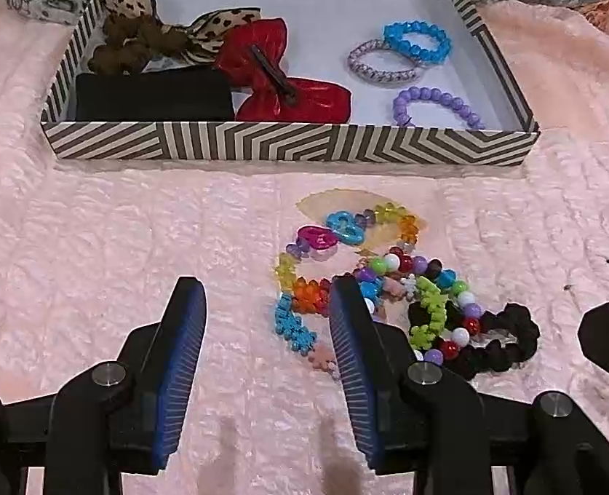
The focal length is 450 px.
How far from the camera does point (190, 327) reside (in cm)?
10.4

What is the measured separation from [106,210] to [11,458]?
0.643 ft

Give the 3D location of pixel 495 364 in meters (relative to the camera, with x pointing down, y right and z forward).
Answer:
(0.062, 0.096, 0.207)

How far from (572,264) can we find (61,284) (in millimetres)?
305

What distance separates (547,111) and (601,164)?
0.217ft

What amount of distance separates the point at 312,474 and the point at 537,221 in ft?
0.685

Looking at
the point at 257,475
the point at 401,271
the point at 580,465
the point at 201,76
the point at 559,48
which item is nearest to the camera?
the point at 580,465

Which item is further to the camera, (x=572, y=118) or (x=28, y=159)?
(x=572, y=118)

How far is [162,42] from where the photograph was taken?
0.287 metres

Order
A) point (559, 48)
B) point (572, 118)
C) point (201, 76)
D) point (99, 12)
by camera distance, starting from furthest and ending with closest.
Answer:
point (559, 48) → point (572, 118) → point (99, 12) → point (201, 76)

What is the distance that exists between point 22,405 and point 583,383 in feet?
0.829

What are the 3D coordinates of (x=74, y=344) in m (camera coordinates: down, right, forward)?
(0.052, -0.112, 0.199)

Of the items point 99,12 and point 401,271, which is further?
point 99,12

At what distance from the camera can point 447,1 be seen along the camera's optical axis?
375 mm

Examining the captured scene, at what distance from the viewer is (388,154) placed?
0.274 meters

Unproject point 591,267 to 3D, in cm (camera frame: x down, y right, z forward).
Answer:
(2.1, 19.0, 25.4)

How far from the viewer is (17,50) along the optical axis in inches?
12.48

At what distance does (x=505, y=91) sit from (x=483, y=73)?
36mm

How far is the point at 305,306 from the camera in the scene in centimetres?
22.4

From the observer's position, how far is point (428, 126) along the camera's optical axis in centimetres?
30.4

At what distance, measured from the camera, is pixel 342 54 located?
1.097 feet

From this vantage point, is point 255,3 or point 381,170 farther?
point 255,3

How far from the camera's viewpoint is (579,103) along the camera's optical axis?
34.6 cm
